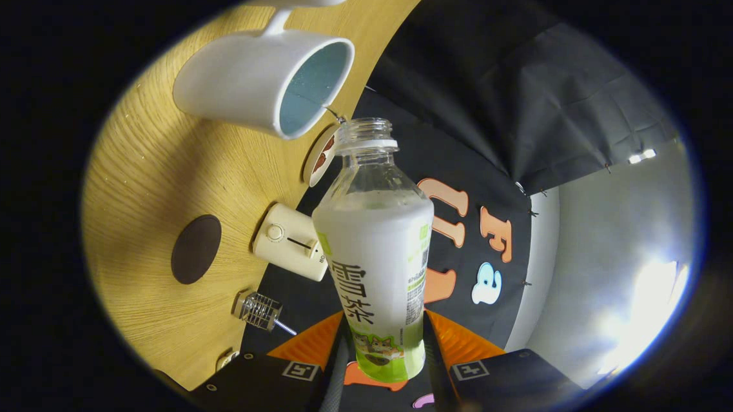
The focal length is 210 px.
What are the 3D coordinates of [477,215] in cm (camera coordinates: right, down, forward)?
(53.7, 4.5, 92.8)

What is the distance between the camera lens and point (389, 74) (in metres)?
0.790

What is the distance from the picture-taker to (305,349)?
0.268 feet

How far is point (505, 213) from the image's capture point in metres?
1.037

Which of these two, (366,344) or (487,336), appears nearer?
(366,344)

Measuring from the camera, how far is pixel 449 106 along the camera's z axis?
86.4 centimetres

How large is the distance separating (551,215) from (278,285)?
2.308m

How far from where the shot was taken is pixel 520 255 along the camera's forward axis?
3.270ft

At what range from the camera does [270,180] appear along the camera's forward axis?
1.138 feet

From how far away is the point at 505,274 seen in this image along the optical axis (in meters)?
0.889

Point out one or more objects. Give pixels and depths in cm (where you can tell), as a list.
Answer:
- uncapped bottle (376, 255): 7.8 cm
- white mug (260, 81)

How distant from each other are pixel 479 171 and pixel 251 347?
4.522ft

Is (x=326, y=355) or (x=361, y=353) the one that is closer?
(x=326, y=355)

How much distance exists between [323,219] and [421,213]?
0.126 feet

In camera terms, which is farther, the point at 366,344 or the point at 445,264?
the point at 445,264

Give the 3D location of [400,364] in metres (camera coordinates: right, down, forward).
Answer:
(0.019, 0.119, 0.100)

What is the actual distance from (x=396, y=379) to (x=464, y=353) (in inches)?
2.99

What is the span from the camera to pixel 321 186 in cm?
71.8
